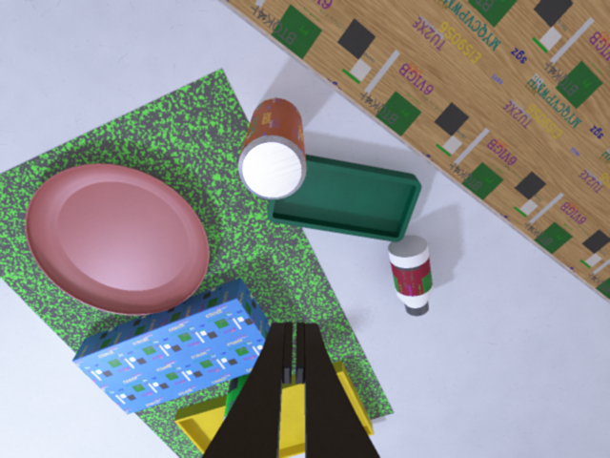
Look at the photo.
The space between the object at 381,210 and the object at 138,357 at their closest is 4 inches.
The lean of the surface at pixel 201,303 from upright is 0 degrees.
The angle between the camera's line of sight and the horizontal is 60 degrees.
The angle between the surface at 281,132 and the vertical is 0 degrees.
